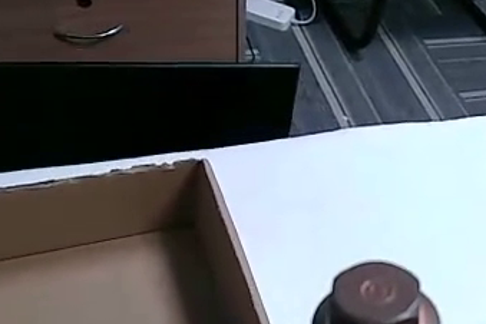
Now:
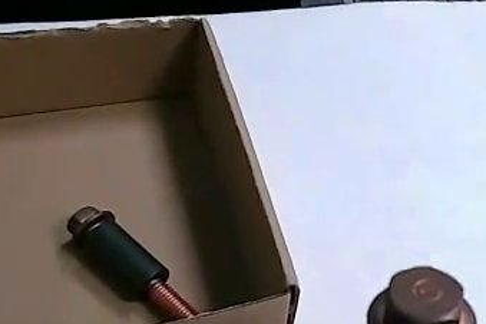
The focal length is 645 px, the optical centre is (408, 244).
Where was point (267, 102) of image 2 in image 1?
[264, 226]
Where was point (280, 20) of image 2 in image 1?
[273, 150]
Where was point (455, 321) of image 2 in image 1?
moved
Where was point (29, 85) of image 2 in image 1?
[47, 227]
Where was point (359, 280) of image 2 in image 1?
out of view
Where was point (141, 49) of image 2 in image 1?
[149, 188]
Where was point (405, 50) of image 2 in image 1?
[388, 169]
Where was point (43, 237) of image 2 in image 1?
out of view
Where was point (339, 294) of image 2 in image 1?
out of view
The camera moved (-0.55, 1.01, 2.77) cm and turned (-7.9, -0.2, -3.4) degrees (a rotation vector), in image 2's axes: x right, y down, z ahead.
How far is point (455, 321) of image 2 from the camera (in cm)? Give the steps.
Match in image 1: it moved, so can't triangulate
Depth: about 12.2 cm
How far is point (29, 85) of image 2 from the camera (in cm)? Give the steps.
Match in image 1: (47, 227)
Lens distortion: small
Corrected for the turn = (47, 227) rotated by (7.9, 0.2, 3.4) degrees = (49, 116)
Parallax in y = 116 - 85 = 31 px
Pixels from centre = 116 - 244 = -128 px
Depth = (focal length * move down - pixels from centre * move ahead) / parallax = (645 * 1.01 - (-128) * 2.77) / 31 = (651.45 - (-354.56)) / 31 = 1006.01 / 31 = 32.5 cm
